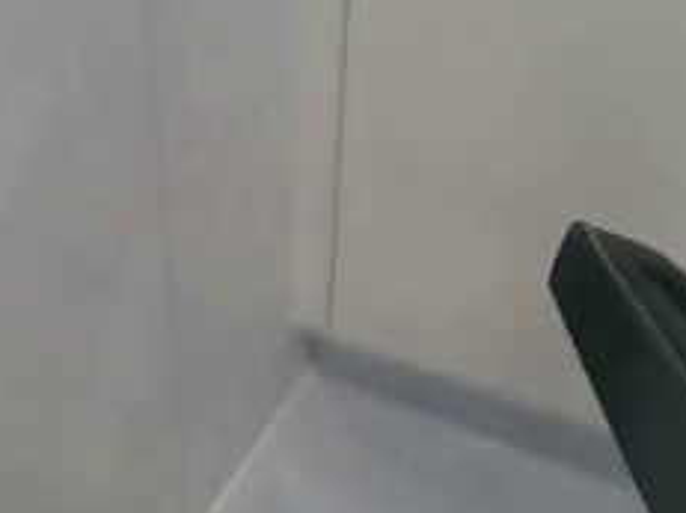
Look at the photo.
Q1. Of the spot at [66, 87] and the spot at [381, 277], which sits deeper in the scene? Answer in a sentence.
A1. Of the spot at [66, 87] and the spot at [381, 277], the more remote from the camera is the spot at [381, 277].

Q2. how far away is the spot at [66, 96] from the camera in this shot
A rough figure will do. Answer in a sentence.
A2. Along the camera's viewing axis, the spot at [66, 96] is 19 inches out.

Q3. distance from camera to the spot at [449, 478]? A rough figure will do. Answer in a sentence.
A3. The spot at [449, 478] appears at a camera distance of 37 inches.

Q4. depth from camera for the spot at [607, 16]
A rough figure will do. Tell me briefly.
A4. The spot at [607, 16] sits 26 inches from the camera.

Q5. What's the range from the camera to the spot at [271, 369]? A rough figure will do. Answer in a sentence.
A5. Looking through the camera, the spot at [271, 369] is about 36 inches away.

Q6. Could you estimate how far the spot at [316, 502] is from the camera? A rough figure will do. Tell me briefly.
A6. The spot at [316, 502] sits 35 inches from the camera.

